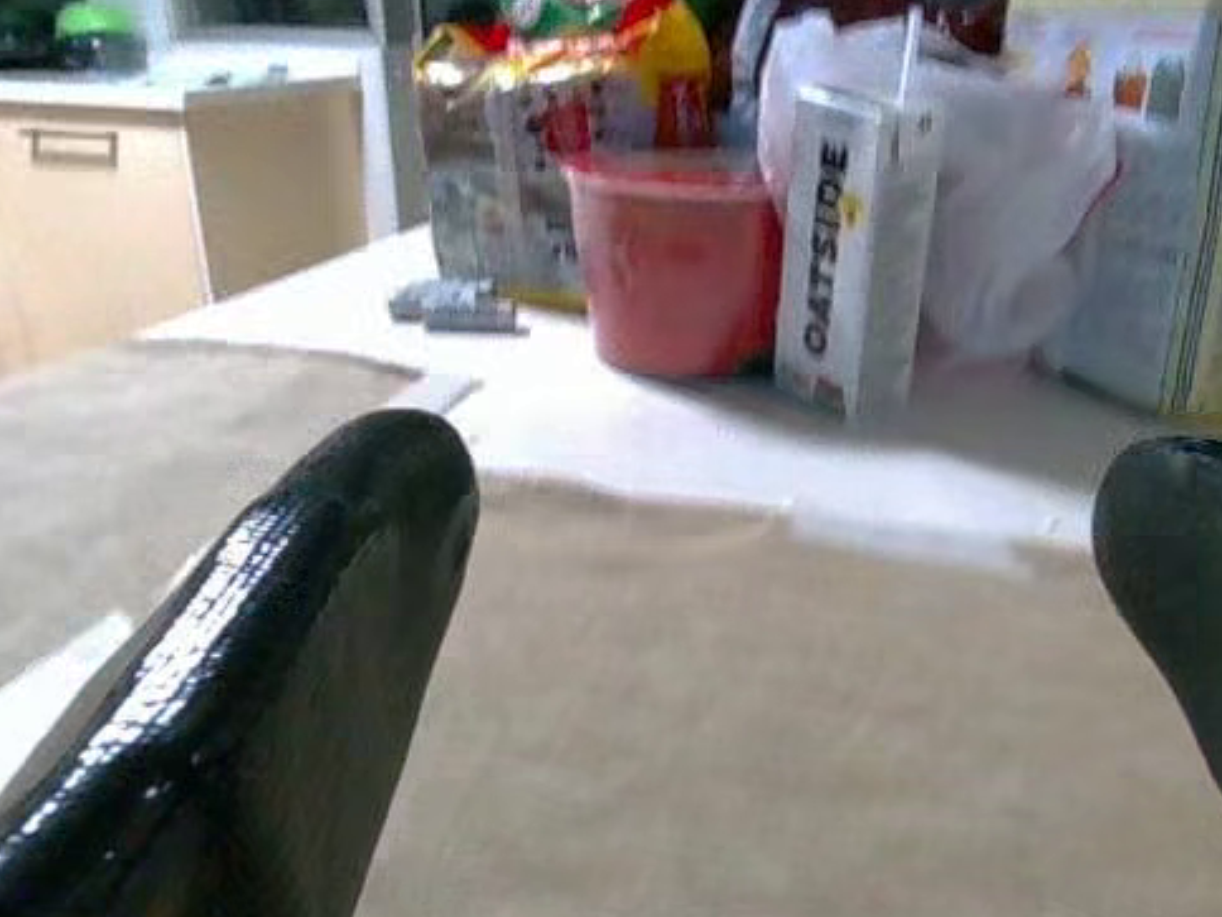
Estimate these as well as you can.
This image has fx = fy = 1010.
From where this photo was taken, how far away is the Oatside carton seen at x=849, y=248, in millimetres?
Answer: 362
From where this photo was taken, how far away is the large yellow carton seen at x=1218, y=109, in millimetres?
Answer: 345
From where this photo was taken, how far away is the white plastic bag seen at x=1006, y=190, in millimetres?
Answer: 365
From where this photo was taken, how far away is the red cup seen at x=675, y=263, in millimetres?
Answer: 404
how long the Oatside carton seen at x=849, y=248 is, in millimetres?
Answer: 117
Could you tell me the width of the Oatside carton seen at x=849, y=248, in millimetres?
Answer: 55
